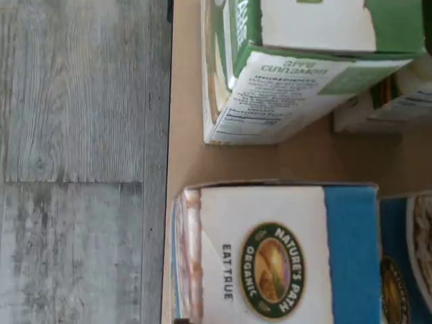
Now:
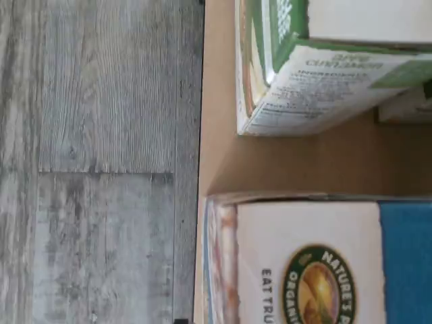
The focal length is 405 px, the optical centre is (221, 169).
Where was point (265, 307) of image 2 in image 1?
[225, 277]
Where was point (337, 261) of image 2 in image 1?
[288, 236]
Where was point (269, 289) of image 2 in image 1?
[229, 262]
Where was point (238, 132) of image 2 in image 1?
[205, 141]
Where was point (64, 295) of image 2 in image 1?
[30, 305]
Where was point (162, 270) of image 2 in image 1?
[130, 278]
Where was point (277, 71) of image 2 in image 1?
[237, 76]
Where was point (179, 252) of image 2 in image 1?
[148, 259]
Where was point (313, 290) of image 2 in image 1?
[268, 262]
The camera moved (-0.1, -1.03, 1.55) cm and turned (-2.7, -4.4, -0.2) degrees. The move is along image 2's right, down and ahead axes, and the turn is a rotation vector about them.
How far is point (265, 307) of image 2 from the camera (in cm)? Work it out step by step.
In image 1: (225, 277)
Lens distortion: small
With the camera's turn undone = (225, 277) rotated by (2.7, 4.4, 0.2) degrees = (256, 257)
Parallax in y = 257 − 307 = -50 px
Pixels from centre = 257 − 169 = 88 px
Depth = (focal length × move down − pixels from centre × move ahead) ÷ parallax = (405 × (-1.03) − 88 × 1.55) ÷ (-50) = (-417.15 − 136.4) ÷ (-50) = -553.55 ÷ (-50) = 11.1 cm
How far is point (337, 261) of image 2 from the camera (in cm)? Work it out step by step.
In image 1: (288, 236)
Lens distortion: small
With the camera's turn undone = (288, 236) rotated by (2.7, 4.4, 0.2) degrees = (320, 218)
Parallax in y = 218 − 261 = -43 px
Pixels from centre = 218 − 169 = 49 px
Depth = (focal length × move down − pixels from centre × move ahead) ÷ parallax = (405 × (-1.03) − 49 × 1.55) ÷ (-43) = (-417.15 − 75.95) ÷ (-43) = -493.1 ÷ (-43) = 11.5 cm
